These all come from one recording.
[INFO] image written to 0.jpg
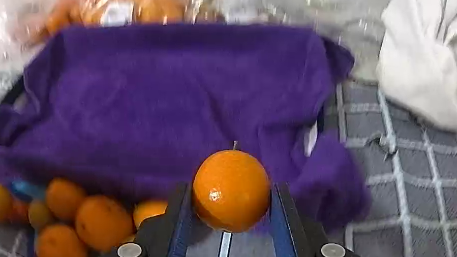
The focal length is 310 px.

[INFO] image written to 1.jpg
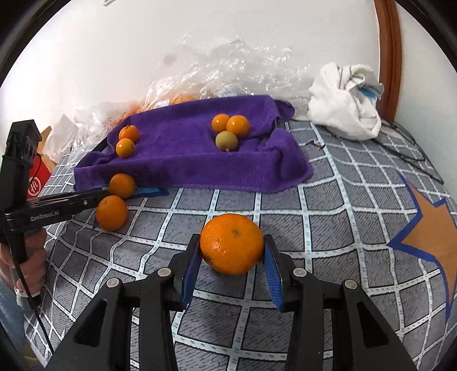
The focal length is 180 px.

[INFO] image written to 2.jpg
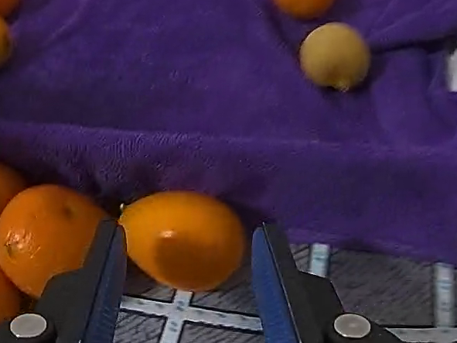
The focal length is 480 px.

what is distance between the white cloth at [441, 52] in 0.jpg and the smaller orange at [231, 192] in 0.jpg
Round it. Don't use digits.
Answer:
Twenty-four centimetres
